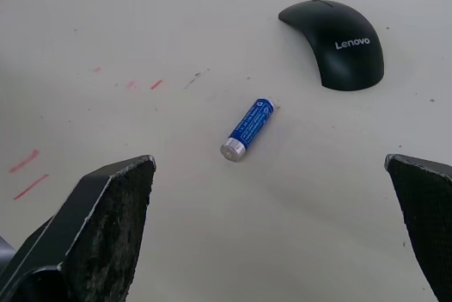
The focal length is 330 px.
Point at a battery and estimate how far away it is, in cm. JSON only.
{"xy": [247, 129], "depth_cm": 21.2}
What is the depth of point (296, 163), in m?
0.21
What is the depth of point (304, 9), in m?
0.27
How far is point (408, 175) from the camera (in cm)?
9.0
